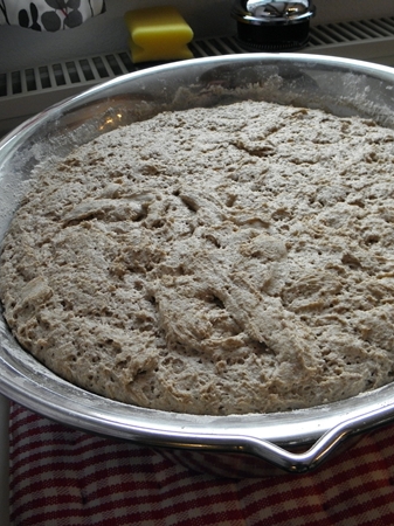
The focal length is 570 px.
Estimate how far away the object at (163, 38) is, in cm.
70.2
